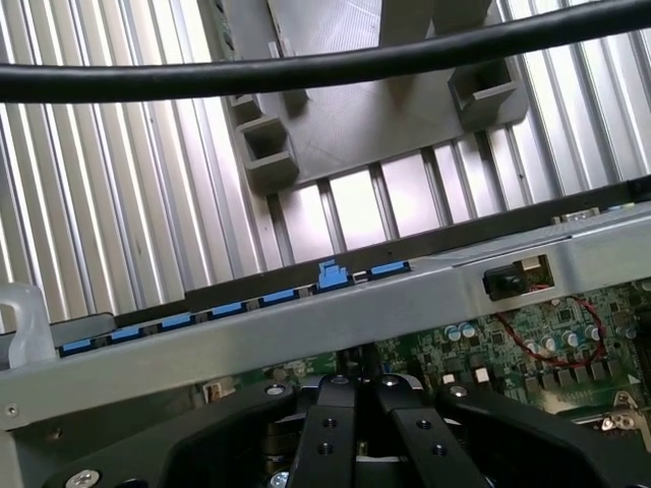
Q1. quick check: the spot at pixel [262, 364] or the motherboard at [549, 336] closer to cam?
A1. Should be the spot at pixel [262, 364].

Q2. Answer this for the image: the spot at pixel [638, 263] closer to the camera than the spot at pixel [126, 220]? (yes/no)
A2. Yes

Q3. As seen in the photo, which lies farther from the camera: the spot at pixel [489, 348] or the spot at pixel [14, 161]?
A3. The spot at pixel [14, 161] is farther.

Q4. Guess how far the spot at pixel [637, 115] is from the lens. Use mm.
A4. Its depth is about 278 mm.

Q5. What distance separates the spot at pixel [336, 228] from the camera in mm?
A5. About 294 mm.

